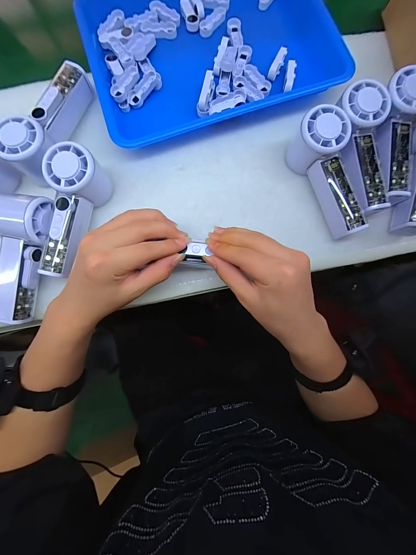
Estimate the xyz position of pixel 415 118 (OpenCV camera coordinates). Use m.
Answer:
(0.257, -0.197, 0.269)

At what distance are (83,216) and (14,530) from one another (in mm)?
325

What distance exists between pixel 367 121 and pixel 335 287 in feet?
1.068

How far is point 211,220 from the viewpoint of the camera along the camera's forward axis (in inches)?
11.65

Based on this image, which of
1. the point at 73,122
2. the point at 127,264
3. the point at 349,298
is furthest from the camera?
the point at 349,298

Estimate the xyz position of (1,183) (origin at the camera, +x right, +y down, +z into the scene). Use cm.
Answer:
(-26.5, -12.1, 27.8)

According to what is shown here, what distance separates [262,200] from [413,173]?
186 mm

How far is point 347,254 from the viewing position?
0.972 feet

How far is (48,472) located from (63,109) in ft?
1.440

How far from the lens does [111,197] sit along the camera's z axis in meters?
0.297

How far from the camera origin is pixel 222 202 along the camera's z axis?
301 millimetres

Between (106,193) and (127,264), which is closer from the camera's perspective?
(127,264)

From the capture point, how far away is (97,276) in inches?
7.66

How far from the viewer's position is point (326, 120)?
9.96 inches

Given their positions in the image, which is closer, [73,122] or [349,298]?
[73,122]

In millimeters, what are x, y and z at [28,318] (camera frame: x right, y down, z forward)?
(-226, 52, 273)

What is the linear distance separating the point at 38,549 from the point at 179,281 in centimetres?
30.0

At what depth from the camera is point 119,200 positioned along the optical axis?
0.298 metres

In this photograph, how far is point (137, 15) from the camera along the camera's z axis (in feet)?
1.038

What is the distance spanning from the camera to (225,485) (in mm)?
230

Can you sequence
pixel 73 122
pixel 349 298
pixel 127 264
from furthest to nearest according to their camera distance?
pixel 349 298 > pixel 73 122 > pixel 127 264

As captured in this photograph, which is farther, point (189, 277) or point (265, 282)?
point (189, 277)

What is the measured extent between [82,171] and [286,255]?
0.241 metres
